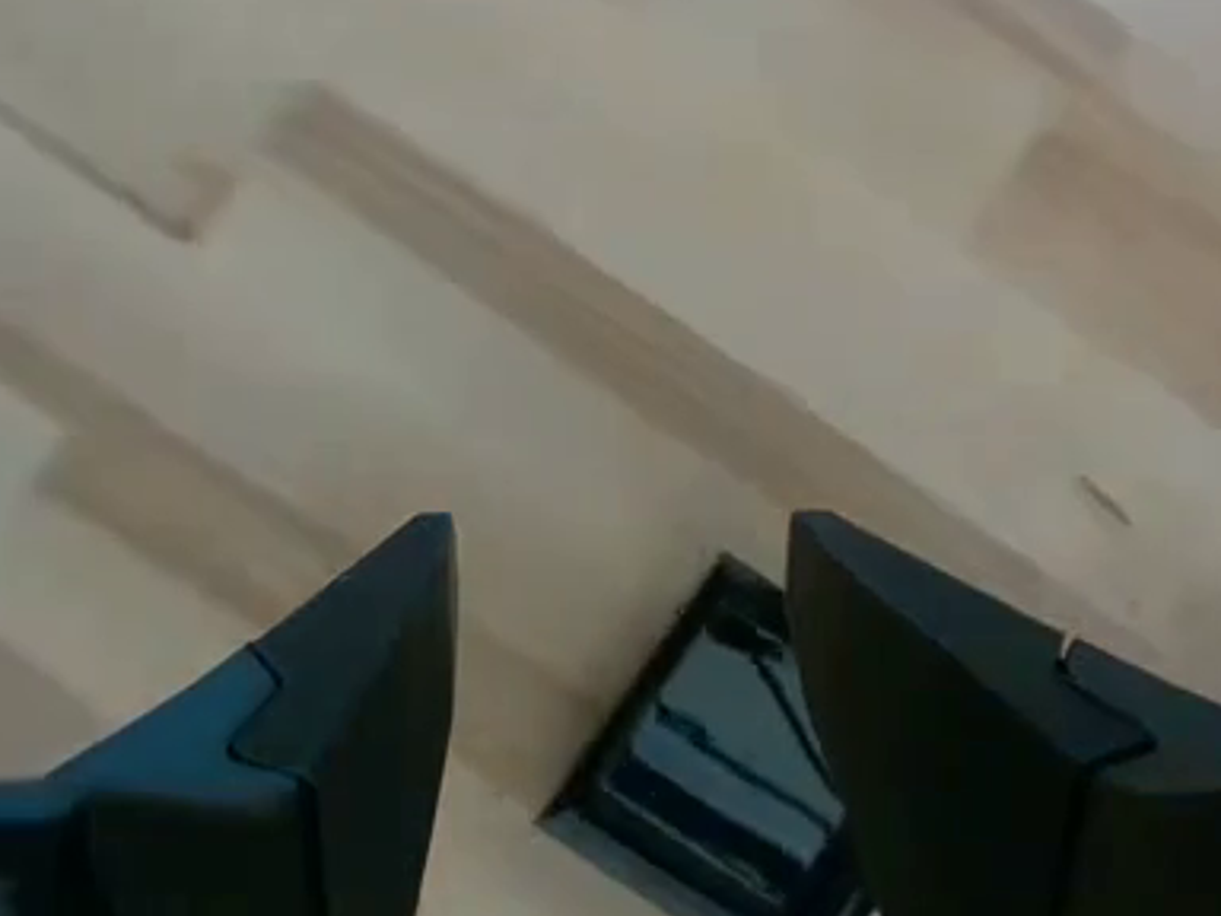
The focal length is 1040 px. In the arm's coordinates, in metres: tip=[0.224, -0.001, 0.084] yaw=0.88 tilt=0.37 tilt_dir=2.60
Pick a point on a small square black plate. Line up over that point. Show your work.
Small square black plate: pixel (720, 752)
Going straight down, the gripper lands at: (631, 484)
Error right in the image ≈ 0.017 m
Error up in the image ≈ -0.051 m
Image right, in the arm's axes = (cos(yaw), sin(yaw)) = (cos(0.88), sin(0.88)) = (0.637, 0.771)
Image up, in the arm's axes = (-sin(yaw), cos(yaw)) = (-0.771, 0.637)
Move = error right × image right + error up × image up = 0.017 × (0.637, 0.771) + (-0.051) × (-0.771, 0.637) = (0.050, -0.019) m
Target = tip + move = (0.224, -0.001) + (0.050, -0.019) = (0.274, -0.020) m
Distance to move = √(0.050² + (-0.019)²) = 0.053 m
Lined up already (within 0.02 m)? 0.053 ≥ 0.02, so no
